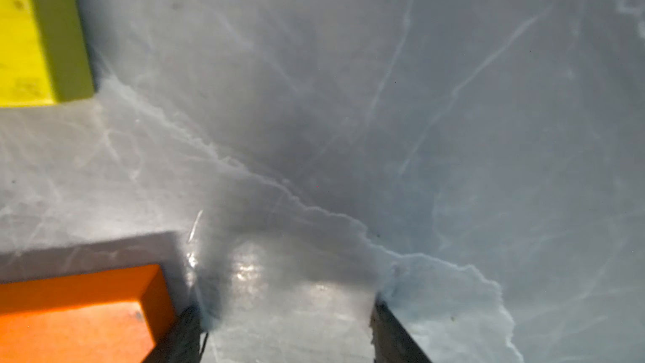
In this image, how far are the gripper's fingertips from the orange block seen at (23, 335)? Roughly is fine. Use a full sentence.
Measured at the fingertips, my distance to the orange block seen at (23, 335) is 8 cm.
